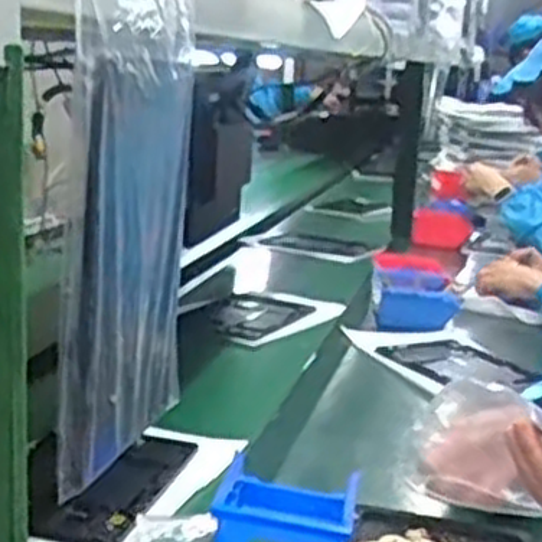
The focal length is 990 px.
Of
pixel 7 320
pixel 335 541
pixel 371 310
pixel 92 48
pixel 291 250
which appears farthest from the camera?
pixel 291 250

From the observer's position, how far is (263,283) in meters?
2.062

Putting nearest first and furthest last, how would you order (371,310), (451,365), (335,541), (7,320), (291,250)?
1. (7,320)
2. (335,541)
3. (451,365)
4. (371,310)
5. (291,250)

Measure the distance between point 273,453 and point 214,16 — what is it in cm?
45.8

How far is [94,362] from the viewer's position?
1.773 ft

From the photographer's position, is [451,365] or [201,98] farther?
[201,98]

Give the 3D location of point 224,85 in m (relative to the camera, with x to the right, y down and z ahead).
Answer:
(-0.079, -0.312, 1.692)

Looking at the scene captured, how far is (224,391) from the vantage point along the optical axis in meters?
1.334

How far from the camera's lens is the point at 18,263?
1.198 ft

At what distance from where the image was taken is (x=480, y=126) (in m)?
2.893

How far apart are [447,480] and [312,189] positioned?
2.175 m

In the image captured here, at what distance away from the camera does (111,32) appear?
50.4 cm

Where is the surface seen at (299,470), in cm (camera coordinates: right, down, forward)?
(2.7, 19.4, 96.0)

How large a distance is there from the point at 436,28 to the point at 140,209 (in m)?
2.441

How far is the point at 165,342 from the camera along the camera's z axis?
660 millimetres

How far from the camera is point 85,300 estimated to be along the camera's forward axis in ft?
1.720

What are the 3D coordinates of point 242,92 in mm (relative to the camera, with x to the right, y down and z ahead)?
(-49, -304, 1718)

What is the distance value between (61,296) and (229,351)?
0.888 m

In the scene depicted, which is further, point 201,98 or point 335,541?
point 201,98

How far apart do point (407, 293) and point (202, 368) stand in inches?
13.83

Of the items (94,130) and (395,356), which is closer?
(94,130)

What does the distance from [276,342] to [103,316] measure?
2.842 ft

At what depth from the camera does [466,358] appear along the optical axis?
1380 mm
